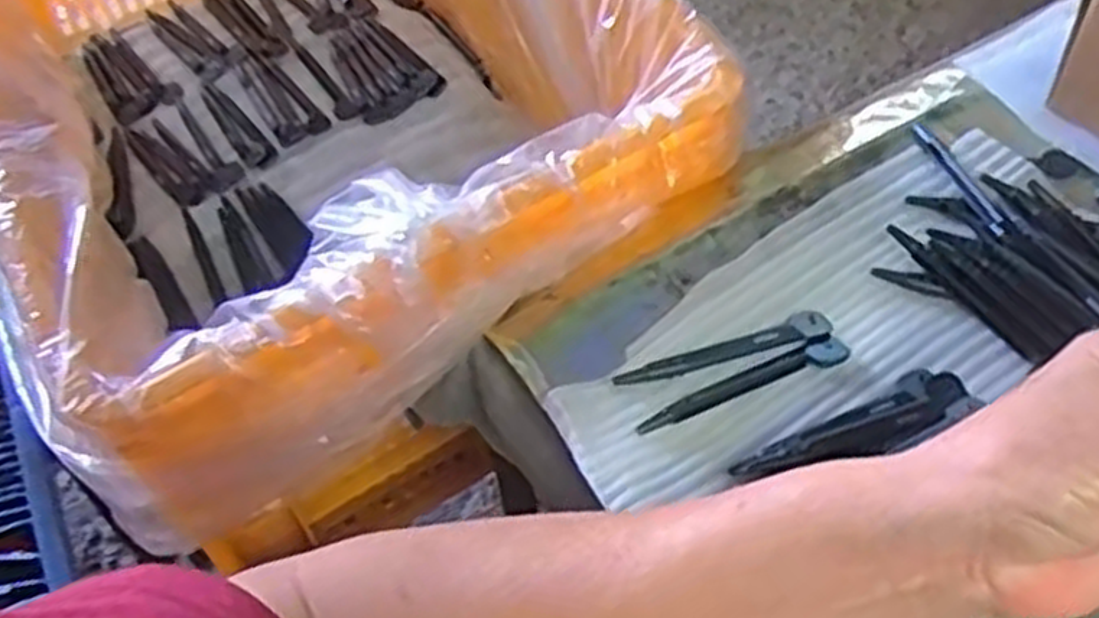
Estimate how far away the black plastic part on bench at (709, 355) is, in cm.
45.3
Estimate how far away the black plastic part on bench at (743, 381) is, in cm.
44.1
